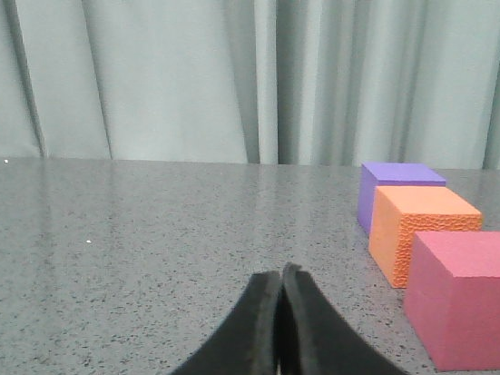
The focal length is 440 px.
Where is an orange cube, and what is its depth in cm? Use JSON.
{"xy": [406, 209], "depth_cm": 31.6}
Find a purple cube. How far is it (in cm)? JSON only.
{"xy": [376, 172], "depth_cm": 40.6}
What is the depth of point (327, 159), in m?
0.685
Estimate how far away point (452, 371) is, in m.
0.245
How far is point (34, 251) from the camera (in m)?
0.364
